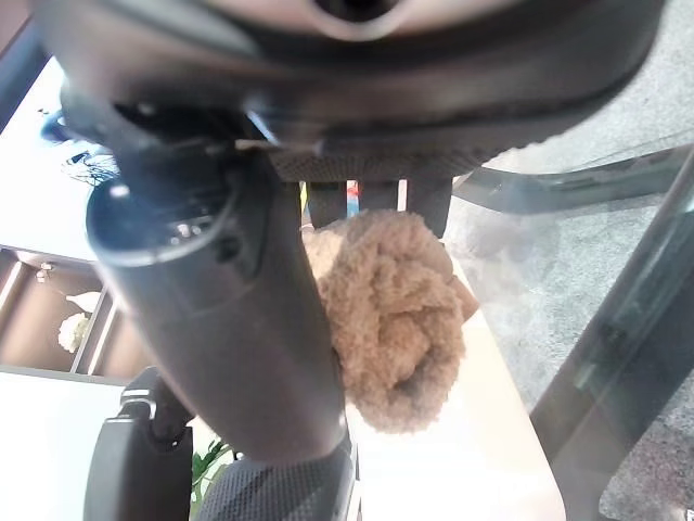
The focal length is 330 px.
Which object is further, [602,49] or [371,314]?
[371,314]

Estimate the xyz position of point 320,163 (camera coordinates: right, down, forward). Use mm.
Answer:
(-5, -23, 68)

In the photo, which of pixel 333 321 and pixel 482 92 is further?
pixel 333 321

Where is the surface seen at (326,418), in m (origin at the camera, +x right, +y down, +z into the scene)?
(-0.005, 0.036, 0.081)

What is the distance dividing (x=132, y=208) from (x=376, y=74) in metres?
0.043

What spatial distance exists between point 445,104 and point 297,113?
2.2 cm

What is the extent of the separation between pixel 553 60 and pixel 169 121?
0.180 feet

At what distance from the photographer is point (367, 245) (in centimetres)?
7.7

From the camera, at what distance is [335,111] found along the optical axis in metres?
0.049

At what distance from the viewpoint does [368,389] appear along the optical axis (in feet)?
0.271

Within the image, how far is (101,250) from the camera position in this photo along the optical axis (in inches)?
1.99

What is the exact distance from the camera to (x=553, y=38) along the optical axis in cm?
4.1

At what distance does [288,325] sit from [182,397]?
0.090 feet

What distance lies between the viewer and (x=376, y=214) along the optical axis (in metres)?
0.081

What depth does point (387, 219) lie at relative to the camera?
0.260 feet

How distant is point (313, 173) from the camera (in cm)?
7.2

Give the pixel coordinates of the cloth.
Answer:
(395,314)
